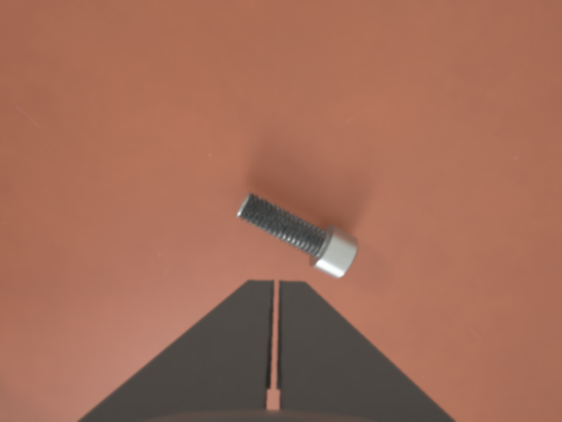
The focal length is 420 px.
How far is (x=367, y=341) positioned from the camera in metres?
0.080

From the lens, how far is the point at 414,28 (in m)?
0.192

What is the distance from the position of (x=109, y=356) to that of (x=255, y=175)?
154 mm

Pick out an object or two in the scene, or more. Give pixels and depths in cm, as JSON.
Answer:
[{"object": "bolt", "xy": [320, 244], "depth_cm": 21.4}]

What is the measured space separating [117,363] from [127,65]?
0.601 feet

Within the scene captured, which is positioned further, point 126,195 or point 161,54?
point 126,195

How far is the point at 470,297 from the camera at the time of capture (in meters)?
0.245

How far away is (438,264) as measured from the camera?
23.7 centimetres

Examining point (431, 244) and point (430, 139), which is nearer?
point (430, 139)

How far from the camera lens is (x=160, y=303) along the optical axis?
0.252 meters

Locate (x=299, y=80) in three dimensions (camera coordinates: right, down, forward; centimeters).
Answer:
(0.9, -6.2, 20.1)

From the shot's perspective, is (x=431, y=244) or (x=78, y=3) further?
(x=431, y=244)

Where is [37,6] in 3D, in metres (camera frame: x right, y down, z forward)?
(-0.111, -0.093, 0.191)

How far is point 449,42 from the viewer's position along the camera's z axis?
193mm

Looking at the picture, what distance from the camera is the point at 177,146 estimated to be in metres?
0.215

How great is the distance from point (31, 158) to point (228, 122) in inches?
4.15

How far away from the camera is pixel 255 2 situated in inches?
7.43

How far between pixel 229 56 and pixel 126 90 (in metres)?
0.053
